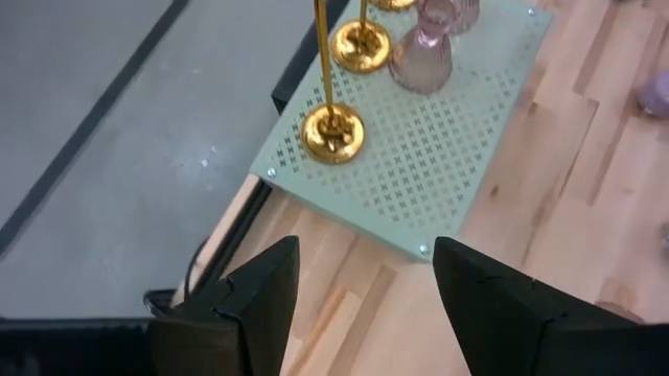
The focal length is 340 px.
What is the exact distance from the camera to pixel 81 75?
58.97 inches

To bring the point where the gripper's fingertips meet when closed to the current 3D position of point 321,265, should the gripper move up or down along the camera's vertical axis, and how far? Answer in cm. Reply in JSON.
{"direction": "down", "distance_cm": 8.2}

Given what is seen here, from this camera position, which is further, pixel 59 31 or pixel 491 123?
pixel 59 31

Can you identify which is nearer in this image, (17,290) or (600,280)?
(600,280)

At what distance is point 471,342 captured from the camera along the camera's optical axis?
0.273ft

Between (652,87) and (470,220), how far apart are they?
312mm

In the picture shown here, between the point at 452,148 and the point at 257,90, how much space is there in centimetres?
123.6

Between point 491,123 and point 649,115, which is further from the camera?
point 649,115

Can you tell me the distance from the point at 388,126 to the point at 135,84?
151.3cm

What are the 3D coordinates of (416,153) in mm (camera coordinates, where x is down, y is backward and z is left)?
(-40, -350, -82)

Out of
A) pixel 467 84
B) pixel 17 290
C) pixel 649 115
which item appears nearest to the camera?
pixel 467 84

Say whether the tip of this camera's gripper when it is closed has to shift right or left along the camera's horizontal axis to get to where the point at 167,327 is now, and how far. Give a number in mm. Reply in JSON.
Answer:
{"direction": "left", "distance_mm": 30}

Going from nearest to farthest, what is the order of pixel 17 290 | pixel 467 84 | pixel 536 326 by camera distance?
pixel 536 326 → pixel 467 84 → pixel 17 290

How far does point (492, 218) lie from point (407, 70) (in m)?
0.24

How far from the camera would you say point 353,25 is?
0.37 m

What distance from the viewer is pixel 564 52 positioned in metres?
0.52

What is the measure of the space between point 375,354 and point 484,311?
399 millimetres

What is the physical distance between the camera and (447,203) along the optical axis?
336mm

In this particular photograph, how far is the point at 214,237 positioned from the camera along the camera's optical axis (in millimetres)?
466

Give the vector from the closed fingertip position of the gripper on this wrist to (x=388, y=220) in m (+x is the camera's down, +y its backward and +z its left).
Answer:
(0.010, -0.225, -0.040)

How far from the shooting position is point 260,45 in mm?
1483

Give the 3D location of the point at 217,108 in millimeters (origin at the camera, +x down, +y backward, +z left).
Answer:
(-351, -1422, 503)

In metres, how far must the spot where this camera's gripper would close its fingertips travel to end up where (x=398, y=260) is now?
0.36

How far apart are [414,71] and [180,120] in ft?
4.30

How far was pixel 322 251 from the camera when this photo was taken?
46.4 cm

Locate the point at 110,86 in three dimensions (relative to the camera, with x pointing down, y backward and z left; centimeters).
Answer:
(-46.4, -147.7, 100.1)

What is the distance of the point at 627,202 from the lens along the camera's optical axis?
1.512 feet
